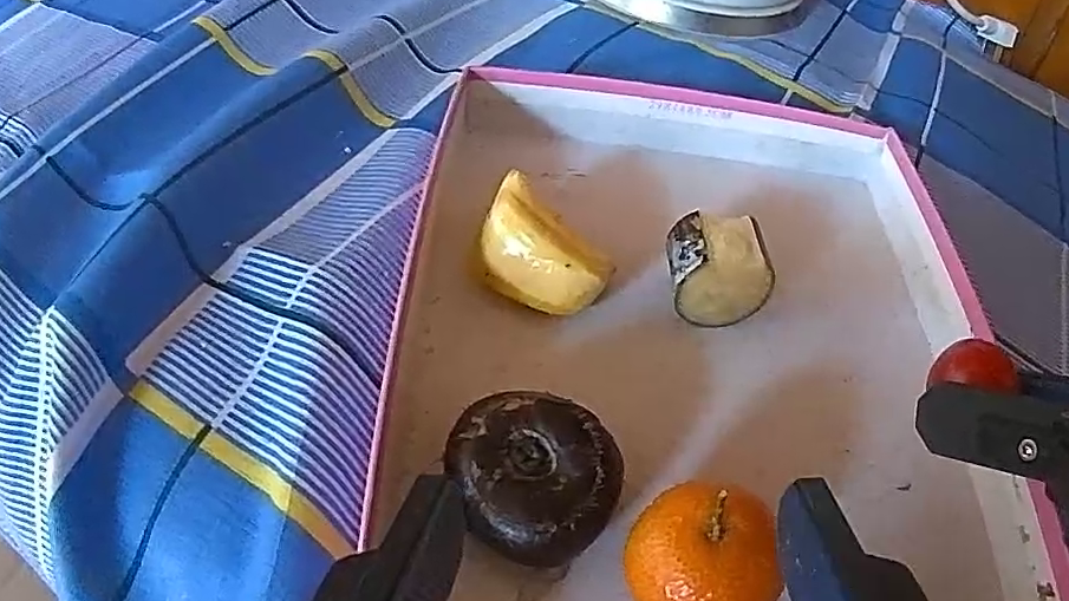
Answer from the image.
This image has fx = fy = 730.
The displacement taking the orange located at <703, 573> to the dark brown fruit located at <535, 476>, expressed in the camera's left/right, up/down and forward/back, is 39 millimeters left, 17 millimeters up and 20 millimeters forward.
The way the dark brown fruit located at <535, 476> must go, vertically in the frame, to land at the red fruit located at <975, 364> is up.
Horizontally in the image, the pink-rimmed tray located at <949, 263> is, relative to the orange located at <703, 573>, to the right.
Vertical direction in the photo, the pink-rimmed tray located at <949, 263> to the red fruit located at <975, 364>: down.
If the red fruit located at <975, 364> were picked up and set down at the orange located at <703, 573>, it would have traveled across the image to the left.
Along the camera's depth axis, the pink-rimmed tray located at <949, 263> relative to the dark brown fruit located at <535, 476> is farther.
